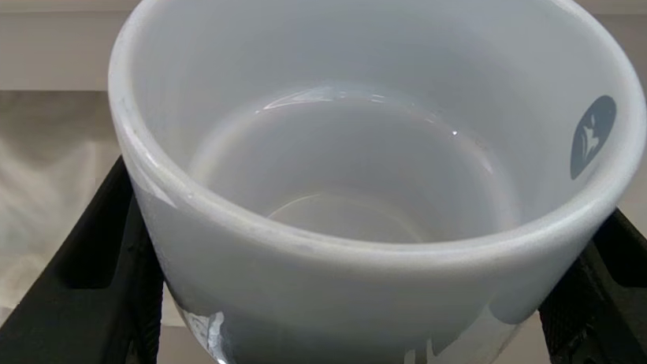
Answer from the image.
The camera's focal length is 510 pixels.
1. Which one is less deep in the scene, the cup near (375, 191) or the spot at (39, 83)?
The cup near (375, 191)
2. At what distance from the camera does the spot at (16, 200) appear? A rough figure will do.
76 centimetres
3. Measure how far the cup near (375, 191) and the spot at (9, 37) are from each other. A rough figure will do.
47 centimetres
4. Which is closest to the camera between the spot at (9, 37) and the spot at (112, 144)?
The spot at (9, 37)
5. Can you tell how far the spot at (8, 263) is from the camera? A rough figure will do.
82 centimetres
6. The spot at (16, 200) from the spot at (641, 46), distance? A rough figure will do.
82 centimetres
